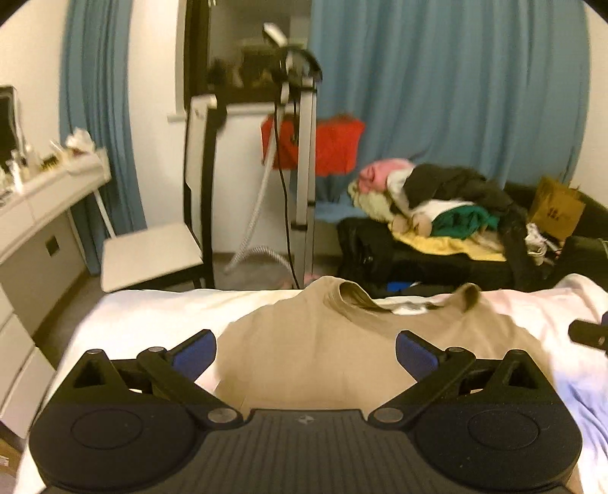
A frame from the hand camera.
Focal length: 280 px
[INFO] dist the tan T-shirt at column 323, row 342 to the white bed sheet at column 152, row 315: 234 millimetres.
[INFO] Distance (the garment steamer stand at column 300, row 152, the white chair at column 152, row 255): 625 millimetres.
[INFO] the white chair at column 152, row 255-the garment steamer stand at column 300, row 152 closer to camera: The garment steamer stand.
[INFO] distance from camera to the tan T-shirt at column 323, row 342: 332 millimetres.
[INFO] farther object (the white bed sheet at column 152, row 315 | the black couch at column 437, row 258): The black couch.
